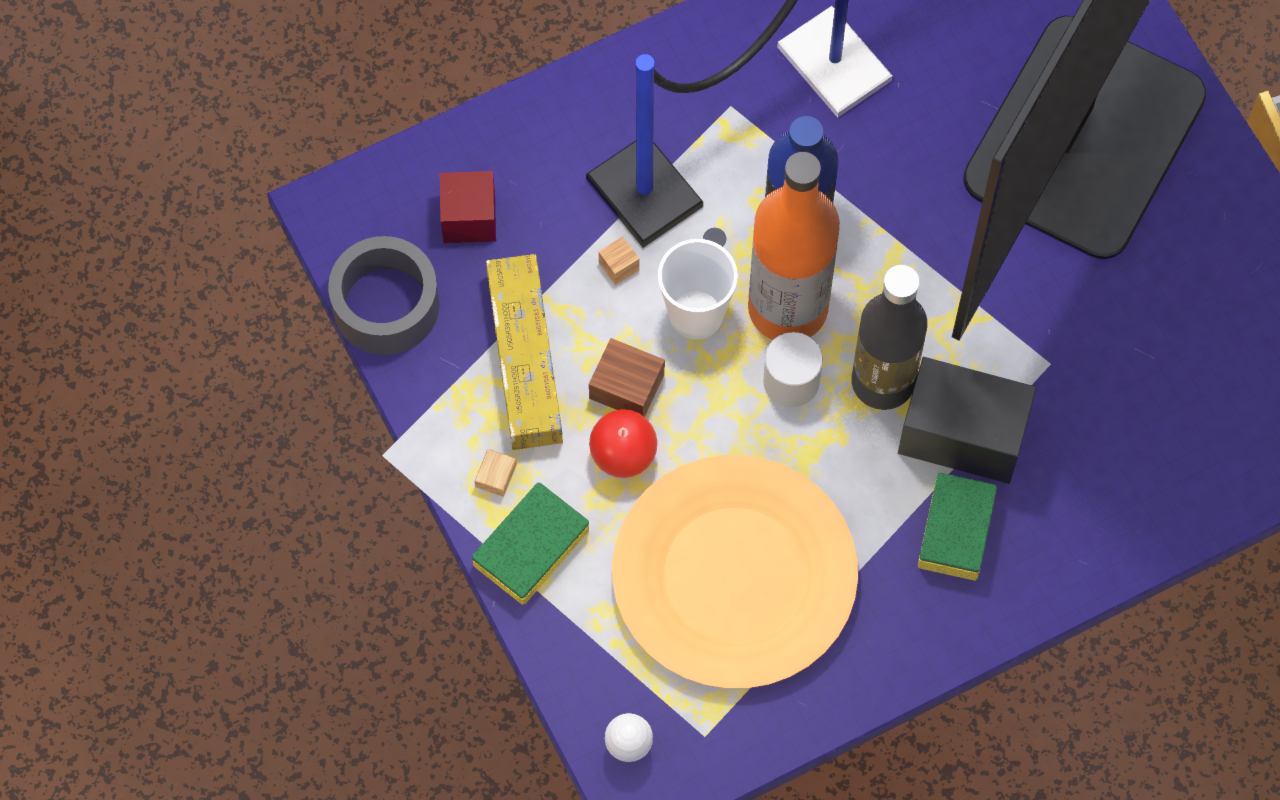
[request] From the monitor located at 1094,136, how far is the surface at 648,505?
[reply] ~0.57 m
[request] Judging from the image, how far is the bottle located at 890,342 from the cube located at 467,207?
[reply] ~0.44 m
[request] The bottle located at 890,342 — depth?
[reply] ~2.90 m
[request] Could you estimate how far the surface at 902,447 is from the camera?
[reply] ~3.00 m
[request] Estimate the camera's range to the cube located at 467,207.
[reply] ~3.06 m
